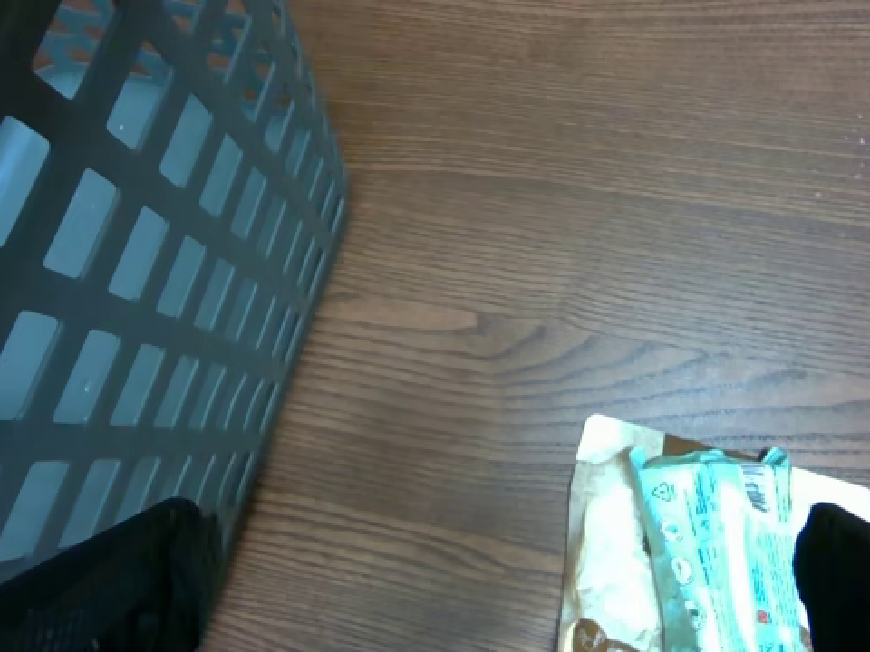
Question: Scanning this image left to right, as in English, would you reach the green packet near (716, 498) after or before the centre?
Answer: After

Question: Starting at the middle of the photo, does the path to the green packet near (716, 498) head towards or away from the right border?
Answer: Towards

